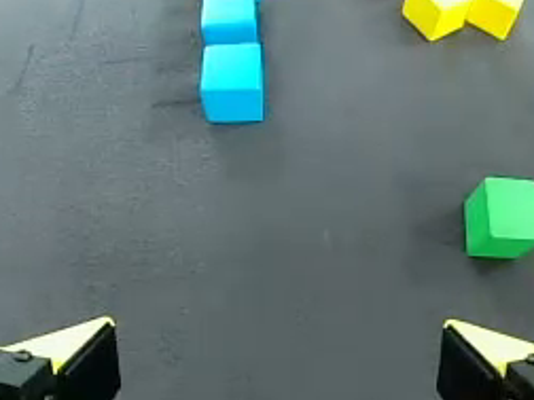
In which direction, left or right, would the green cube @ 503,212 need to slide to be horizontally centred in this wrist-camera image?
left

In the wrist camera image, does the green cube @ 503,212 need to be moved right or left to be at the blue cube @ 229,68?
left

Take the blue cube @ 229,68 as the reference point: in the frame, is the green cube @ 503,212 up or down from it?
down

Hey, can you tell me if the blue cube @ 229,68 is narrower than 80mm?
Yes

